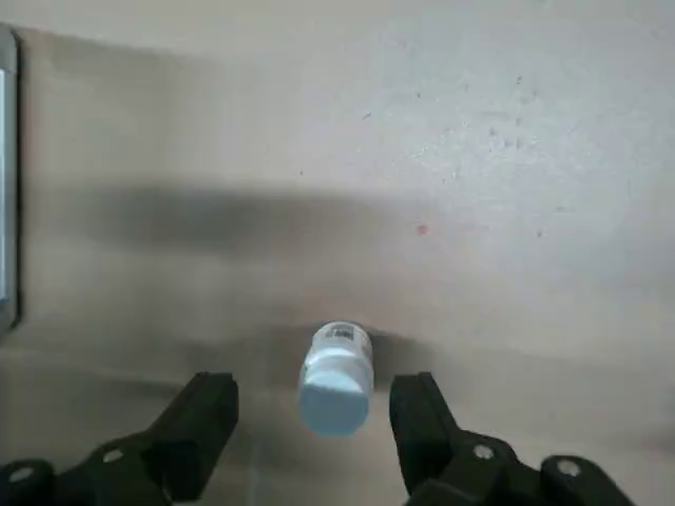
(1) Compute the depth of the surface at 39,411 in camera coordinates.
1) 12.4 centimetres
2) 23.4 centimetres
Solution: 2
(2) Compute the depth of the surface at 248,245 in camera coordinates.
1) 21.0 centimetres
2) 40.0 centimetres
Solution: 1
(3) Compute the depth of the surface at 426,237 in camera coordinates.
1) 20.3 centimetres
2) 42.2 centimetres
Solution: 1
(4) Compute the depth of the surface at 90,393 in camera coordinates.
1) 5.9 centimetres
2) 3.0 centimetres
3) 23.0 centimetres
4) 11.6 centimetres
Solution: 3
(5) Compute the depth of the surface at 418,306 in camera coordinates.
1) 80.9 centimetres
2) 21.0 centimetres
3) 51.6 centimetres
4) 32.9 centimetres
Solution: 2
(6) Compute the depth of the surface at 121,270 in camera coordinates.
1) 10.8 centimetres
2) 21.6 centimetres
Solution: 2
